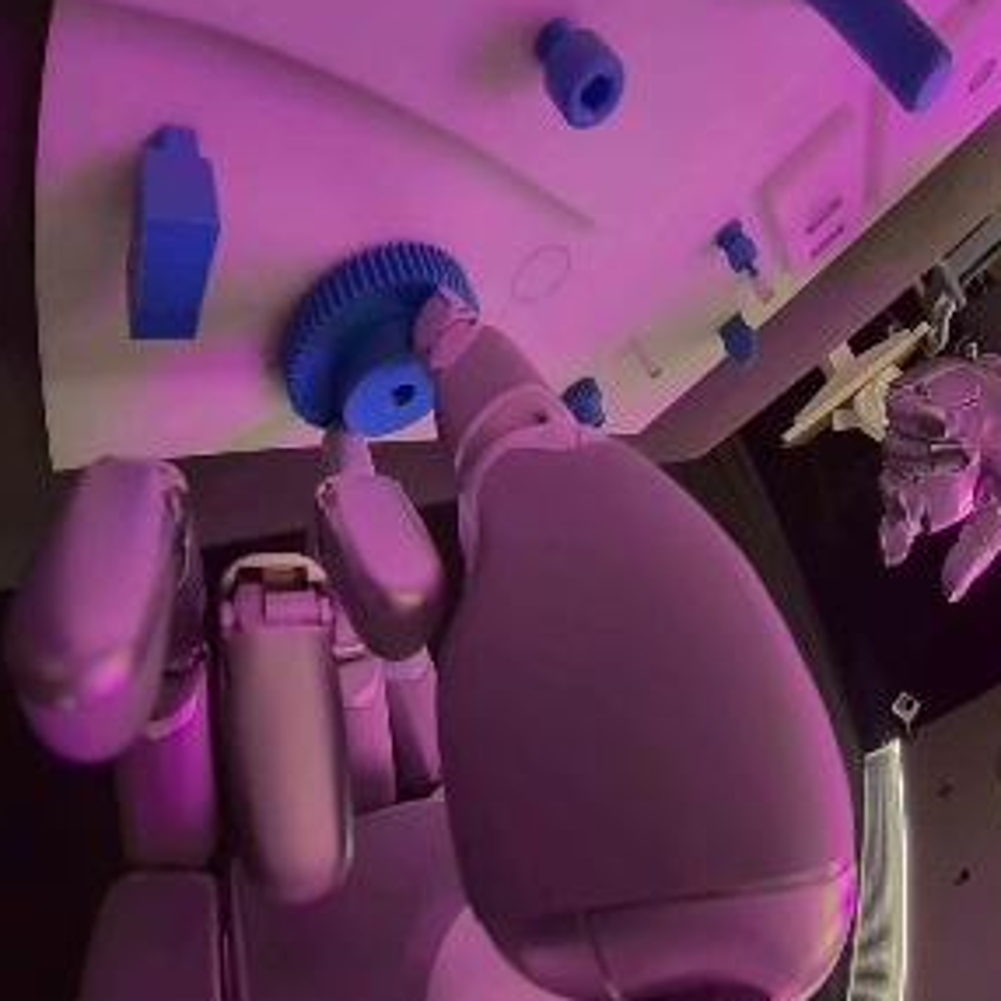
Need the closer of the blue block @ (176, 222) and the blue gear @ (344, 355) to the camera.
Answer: the blue block
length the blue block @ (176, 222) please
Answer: 3.1 cm
